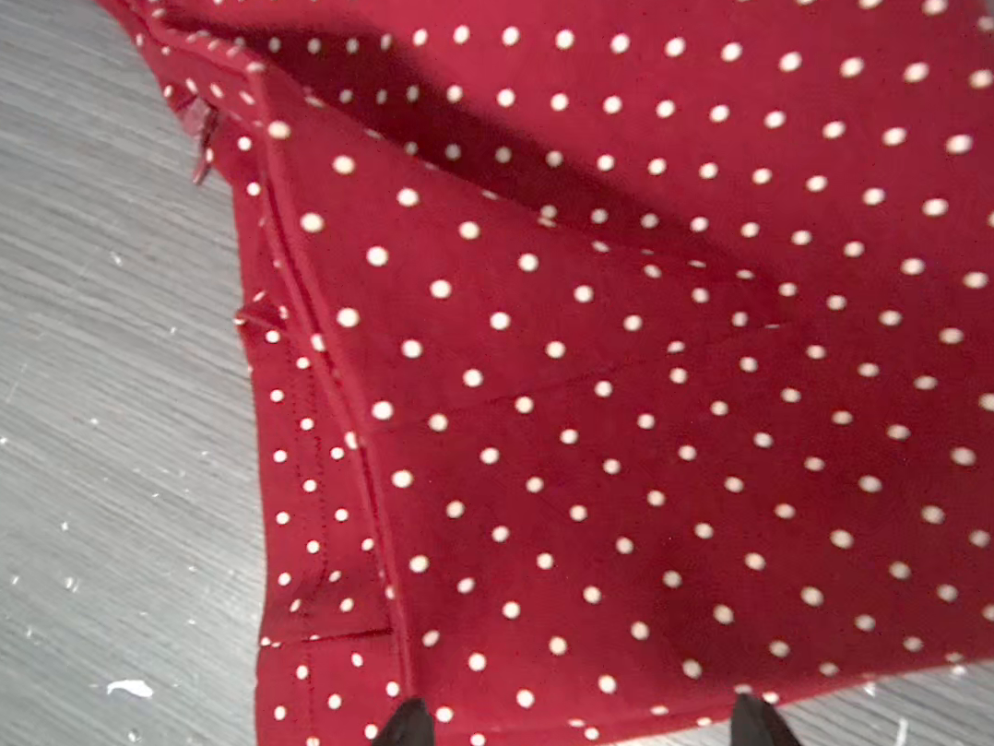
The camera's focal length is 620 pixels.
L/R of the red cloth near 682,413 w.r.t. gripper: Right.
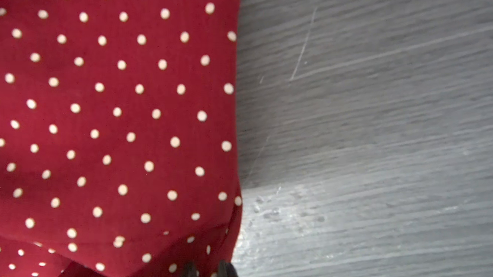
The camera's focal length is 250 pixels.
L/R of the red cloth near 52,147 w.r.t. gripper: Left.
